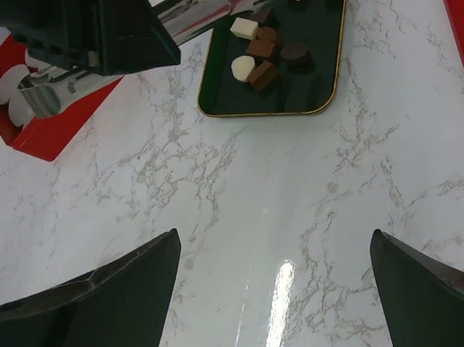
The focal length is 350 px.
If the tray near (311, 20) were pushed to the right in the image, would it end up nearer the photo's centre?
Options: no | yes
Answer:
no
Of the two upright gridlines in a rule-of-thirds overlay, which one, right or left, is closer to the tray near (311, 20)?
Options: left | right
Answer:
right
